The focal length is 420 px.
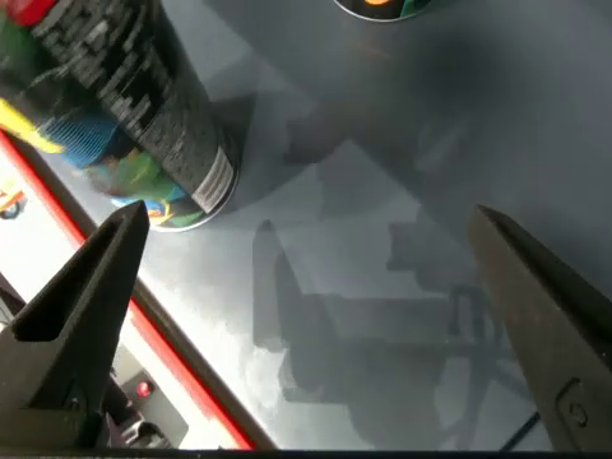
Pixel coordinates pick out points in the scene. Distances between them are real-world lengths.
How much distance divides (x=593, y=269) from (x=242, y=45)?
0.761 feet

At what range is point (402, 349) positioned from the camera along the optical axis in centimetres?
21.4

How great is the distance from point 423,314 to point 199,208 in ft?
0.413

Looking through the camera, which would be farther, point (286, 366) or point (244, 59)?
point (244, 59)

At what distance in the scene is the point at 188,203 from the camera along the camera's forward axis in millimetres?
186

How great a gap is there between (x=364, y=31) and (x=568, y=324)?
0.723 feet

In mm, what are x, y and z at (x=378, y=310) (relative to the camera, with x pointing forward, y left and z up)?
(218, -37, -42)

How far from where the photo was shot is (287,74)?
24.6cm

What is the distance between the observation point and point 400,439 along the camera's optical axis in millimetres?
204

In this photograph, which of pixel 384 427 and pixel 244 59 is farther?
pixel 244 59

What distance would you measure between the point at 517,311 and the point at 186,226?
0.166 meters

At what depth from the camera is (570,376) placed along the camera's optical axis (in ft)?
0.265

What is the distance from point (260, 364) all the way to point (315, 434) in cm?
4.3

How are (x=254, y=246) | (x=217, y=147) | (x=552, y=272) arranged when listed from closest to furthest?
(x=552, y=272), (x=217, y=147), (x=254, y=246)

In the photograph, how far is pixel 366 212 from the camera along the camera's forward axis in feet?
0.754

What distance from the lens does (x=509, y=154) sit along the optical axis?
0.786ft

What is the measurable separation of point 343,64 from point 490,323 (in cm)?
16.5

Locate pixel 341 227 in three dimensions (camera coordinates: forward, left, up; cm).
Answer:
(22.7, -1.9, 0.1)

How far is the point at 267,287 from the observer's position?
0.219m

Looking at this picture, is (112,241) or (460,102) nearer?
(112,241)

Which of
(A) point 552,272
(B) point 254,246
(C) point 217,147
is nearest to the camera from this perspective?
(A) point 552,272

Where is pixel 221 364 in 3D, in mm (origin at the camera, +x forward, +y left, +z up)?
(210, 43, -69)

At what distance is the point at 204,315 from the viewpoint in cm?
21.6
